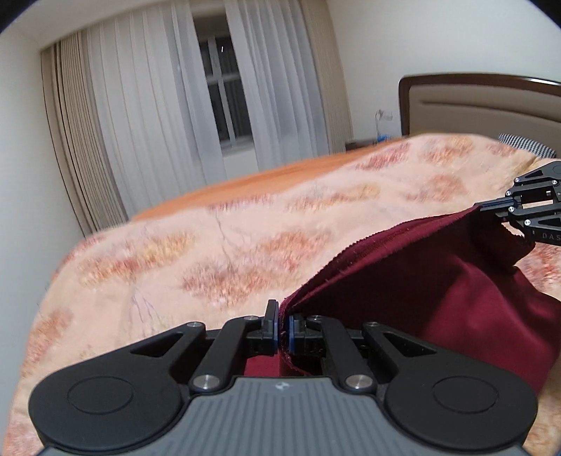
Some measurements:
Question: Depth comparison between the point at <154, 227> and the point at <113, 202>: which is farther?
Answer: The point at <113, 202>

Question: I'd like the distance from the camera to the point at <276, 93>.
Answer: Roughly 2.44 m

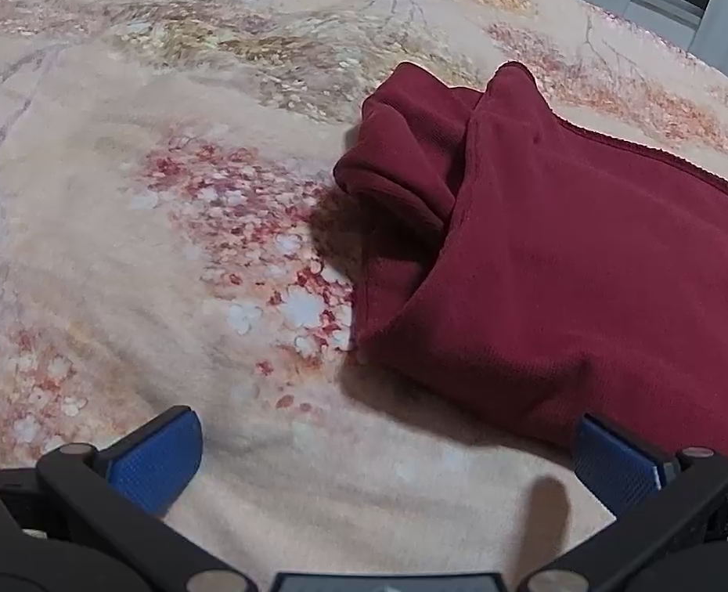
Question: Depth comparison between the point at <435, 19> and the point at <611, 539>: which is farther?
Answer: The point at <435, 19>

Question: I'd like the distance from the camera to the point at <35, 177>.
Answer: Roughly 0.20 m

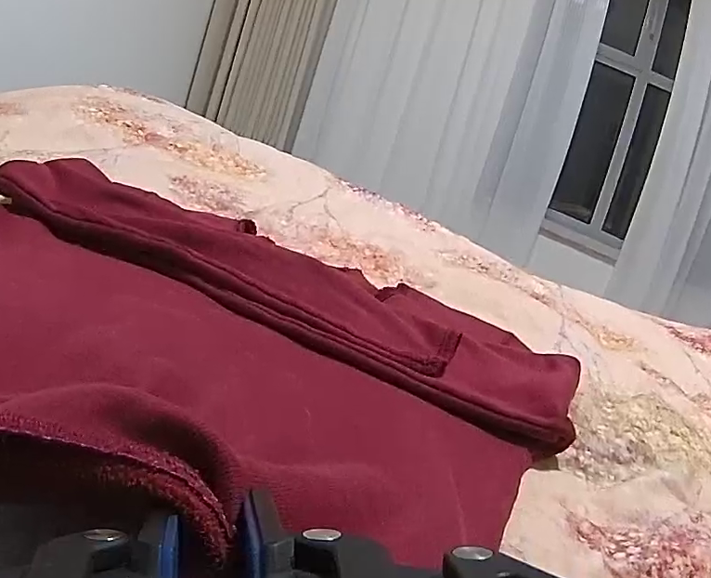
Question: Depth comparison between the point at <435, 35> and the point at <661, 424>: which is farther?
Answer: The point at <435, 35>

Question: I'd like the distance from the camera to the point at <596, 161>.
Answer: Roughly 3.51 m

